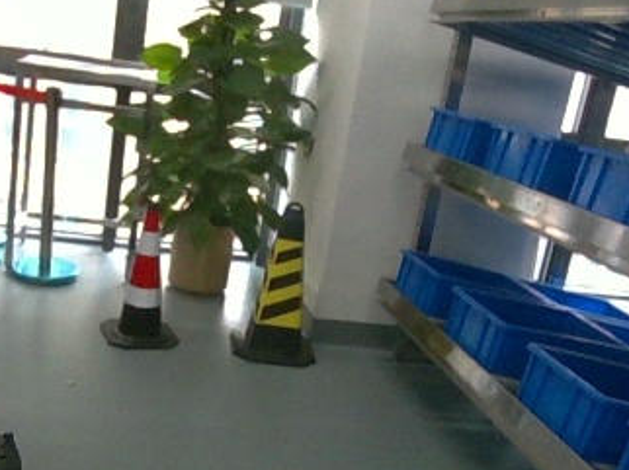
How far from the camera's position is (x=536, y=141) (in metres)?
2.290

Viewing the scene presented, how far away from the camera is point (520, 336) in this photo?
234.9cm

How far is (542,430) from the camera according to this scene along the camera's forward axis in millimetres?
2039

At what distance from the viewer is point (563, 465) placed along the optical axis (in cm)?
193.2

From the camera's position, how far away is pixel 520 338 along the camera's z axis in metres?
2.350
